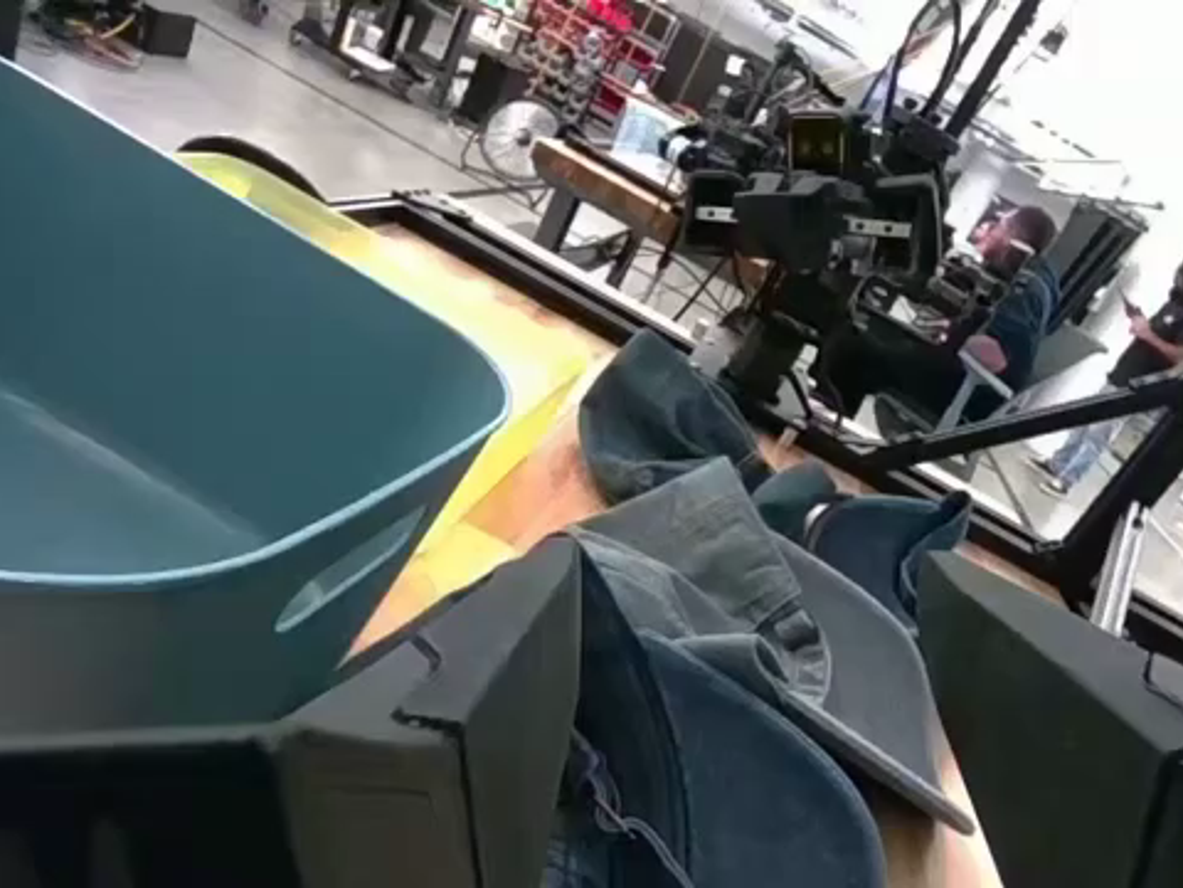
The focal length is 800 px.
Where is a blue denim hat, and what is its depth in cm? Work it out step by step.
Pixel: (718, 588)
Edges: (631, 498), (937, 784)
Apparent size = sqrt((937 - 631)^2 + (784 - 498)^2) = 419 px
Physical size ≈ 22.4 cm
Distance = focal length * physical size / apparent size = 800 * 22.4 / 419 = 42.8 cm
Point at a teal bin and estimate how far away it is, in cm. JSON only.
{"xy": [208, 420], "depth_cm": 33.5}
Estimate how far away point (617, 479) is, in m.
0.505
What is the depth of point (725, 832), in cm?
29.6
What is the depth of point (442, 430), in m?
0.314
